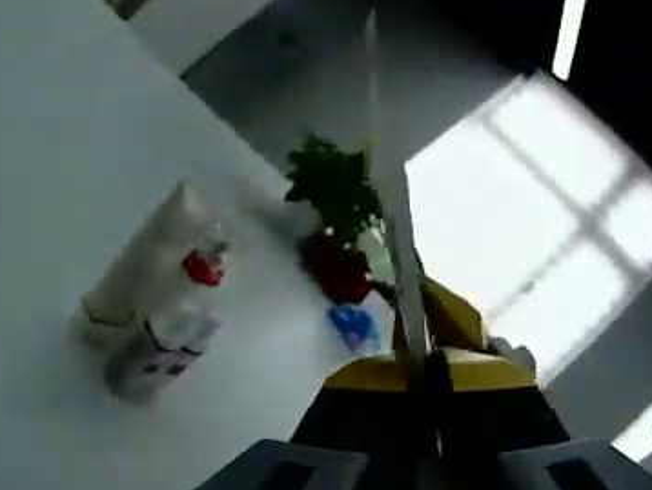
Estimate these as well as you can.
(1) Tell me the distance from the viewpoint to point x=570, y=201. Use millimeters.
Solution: Approximately 2121 millimeters
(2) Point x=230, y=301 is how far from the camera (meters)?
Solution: Approximately 0.587 meters
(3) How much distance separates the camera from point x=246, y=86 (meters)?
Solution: Approximately 3.060 meters
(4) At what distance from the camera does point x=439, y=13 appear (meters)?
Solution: Approximately 2.713 meters
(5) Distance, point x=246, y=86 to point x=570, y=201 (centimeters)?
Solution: Approximately 269.9 centimeters
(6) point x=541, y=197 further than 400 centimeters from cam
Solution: No
